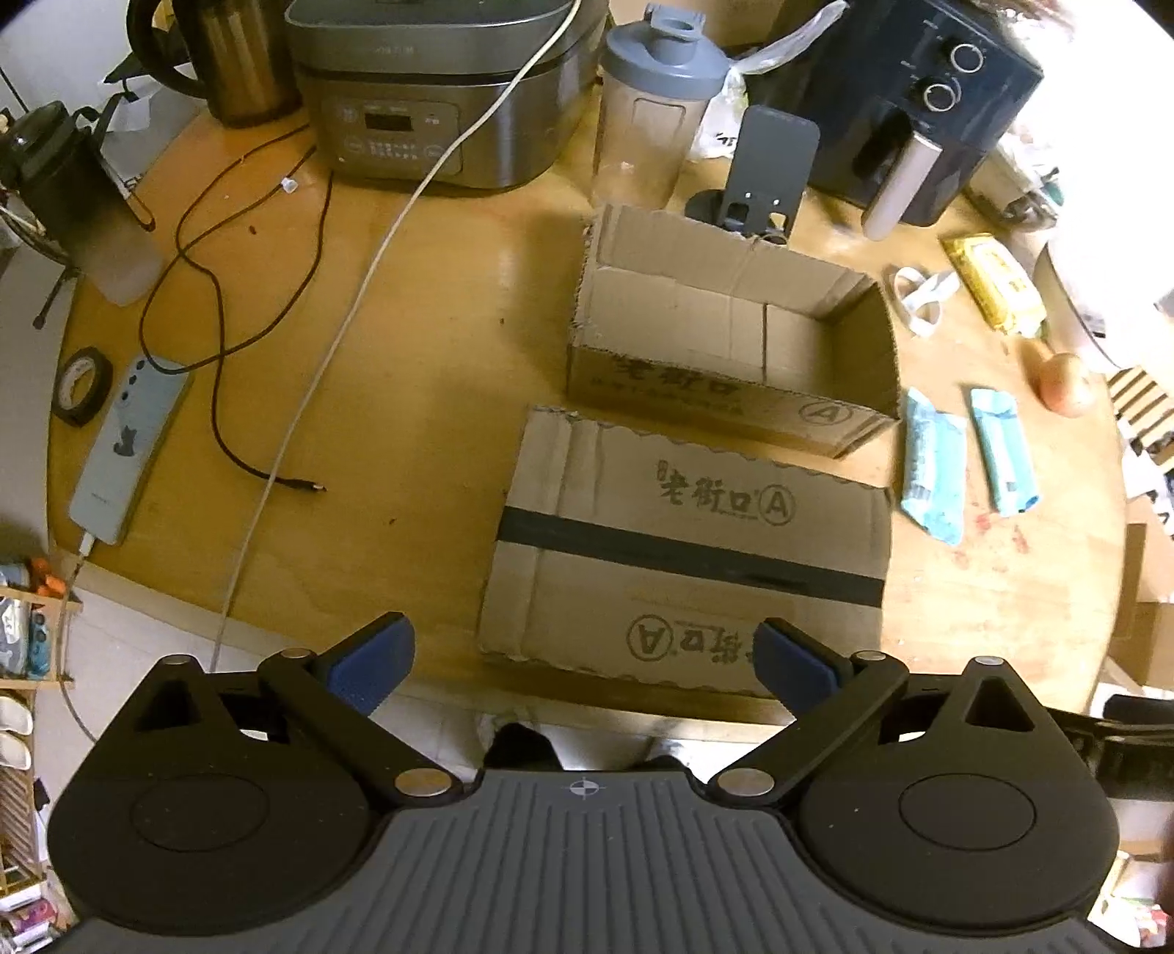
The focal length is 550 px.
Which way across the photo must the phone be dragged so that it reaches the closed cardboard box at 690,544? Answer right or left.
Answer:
right
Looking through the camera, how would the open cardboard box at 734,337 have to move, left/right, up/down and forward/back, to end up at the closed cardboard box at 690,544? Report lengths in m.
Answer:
left by 0.062, then down by 0.146, then back by 0.128
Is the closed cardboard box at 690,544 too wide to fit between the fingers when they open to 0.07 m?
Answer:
Yes.
